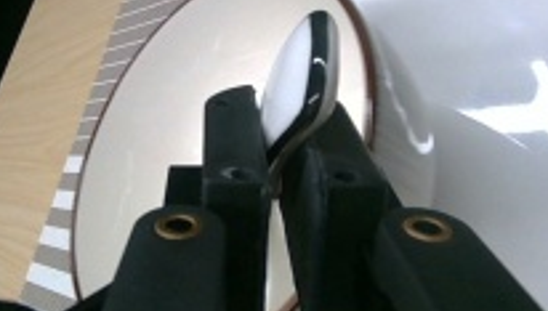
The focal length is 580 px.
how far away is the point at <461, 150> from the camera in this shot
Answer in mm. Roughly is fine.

180

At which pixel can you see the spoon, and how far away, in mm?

<307, 75>, 92 mm

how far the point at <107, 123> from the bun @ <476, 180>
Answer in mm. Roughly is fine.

Bun not found.

